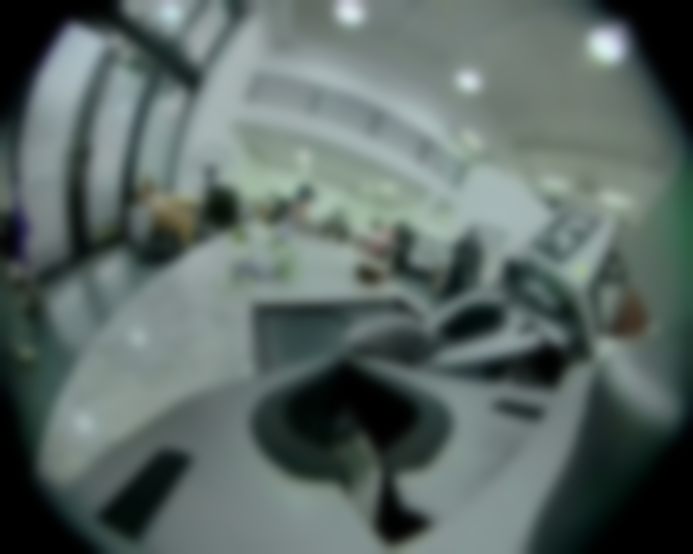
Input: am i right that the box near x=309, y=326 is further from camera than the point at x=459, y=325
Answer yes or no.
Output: Yes
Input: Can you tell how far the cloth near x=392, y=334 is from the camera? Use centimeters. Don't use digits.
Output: Eleven centimetres
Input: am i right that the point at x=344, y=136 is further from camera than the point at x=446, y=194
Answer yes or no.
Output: No
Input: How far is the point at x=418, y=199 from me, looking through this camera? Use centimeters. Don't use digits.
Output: Four hundred twenty-nine centimetres
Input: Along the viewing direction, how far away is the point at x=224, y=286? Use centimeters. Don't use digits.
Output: Twenty-seven centimetres
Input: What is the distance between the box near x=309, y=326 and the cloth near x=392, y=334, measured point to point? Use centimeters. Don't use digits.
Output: Ten centimetres
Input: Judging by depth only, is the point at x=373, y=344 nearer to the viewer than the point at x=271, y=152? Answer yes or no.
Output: Yes
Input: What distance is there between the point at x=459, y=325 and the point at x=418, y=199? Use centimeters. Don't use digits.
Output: Five hundred eighteen centimetres
